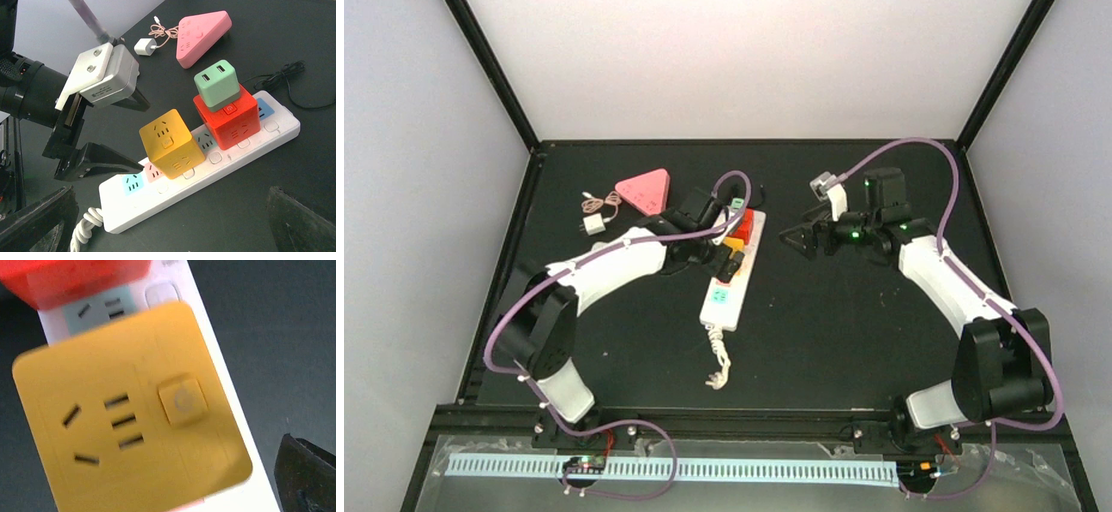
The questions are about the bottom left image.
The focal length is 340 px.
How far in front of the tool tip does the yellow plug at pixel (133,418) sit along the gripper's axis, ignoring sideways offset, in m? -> 0.009 m
